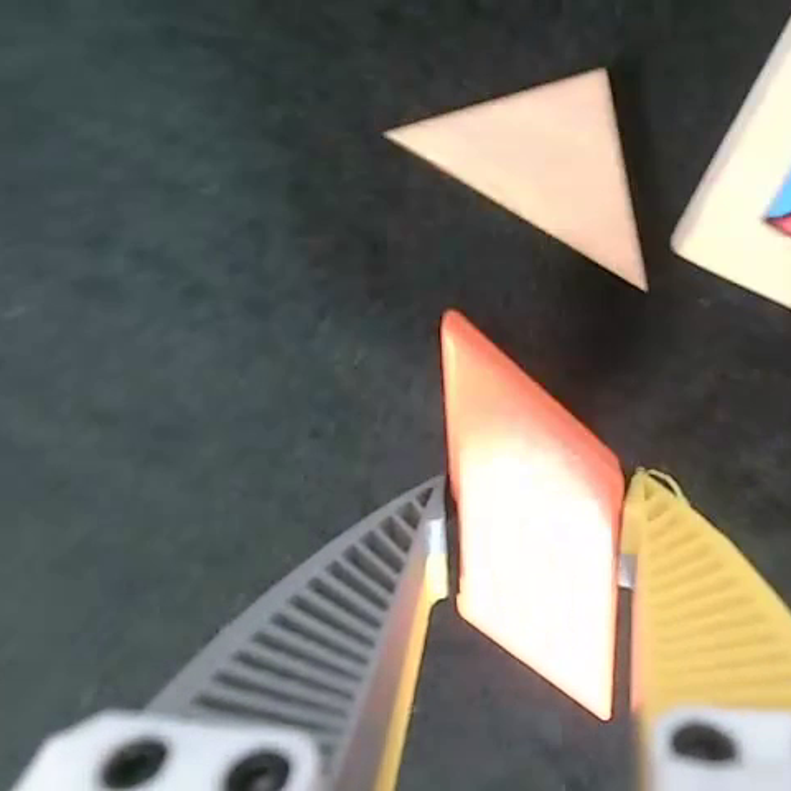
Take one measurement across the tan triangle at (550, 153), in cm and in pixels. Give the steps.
Physical size ≈ 2.5 cm
Endpoints: (515, 213), (600, 70)
Apparent size = √((600 - 515)² + (213 - 70)²) = 166 px
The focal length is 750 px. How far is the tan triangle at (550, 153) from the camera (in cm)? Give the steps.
Depth = focal length × physical size / apparent size = 750 × 2.5 / 166 = 11.3 cm
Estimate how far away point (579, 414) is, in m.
0.14
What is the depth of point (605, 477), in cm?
11.7
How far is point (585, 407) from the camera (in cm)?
14.0
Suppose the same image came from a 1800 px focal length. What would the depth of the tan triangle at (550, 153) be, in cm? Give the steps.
Depth = focal length × physical size / apparent size = 1800 × 2.5 / 166 = 27.1 cm
